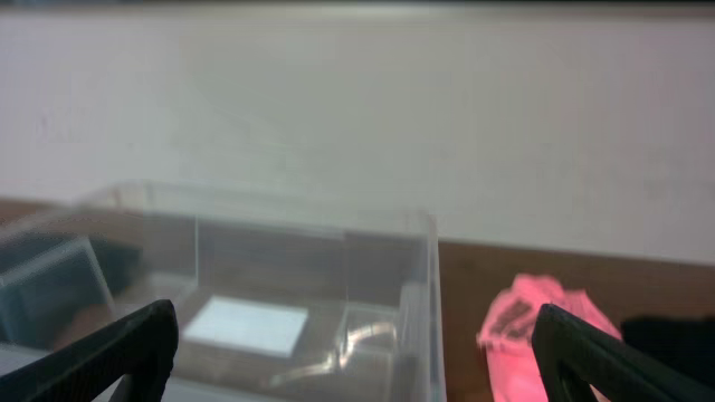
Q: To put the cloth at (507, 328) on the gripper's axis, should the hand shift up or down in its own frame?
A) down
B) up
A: A
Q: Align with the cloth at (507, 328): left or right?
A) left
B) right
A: B
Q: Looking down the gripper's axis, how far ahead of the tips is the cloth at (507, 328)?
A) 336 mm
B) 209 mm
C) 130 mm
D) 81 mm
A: B
